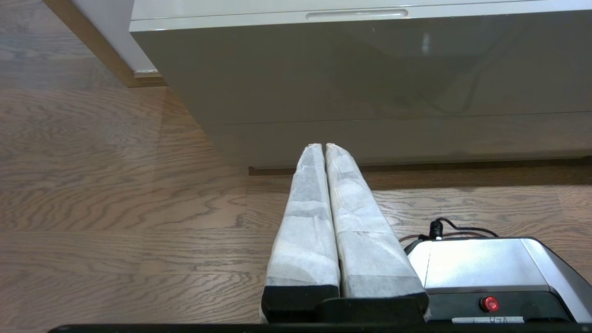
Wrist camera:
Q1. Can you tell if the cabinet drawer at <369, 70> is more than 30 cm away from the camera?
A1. Yep.

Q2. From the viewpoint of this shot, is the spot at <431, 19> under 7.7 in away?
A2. Nope.

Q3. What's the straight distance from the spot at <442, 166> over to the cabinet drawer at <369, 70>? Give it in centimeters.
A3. ~60.2 cm.

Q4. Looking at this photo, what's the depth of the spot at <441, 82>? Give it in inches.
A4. ~19.0 in.

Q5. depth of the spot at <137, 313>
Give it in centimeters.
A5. ~84.2 cm.

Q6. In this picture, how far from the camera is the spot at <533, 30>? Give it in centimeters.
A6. ~37.8 cm.

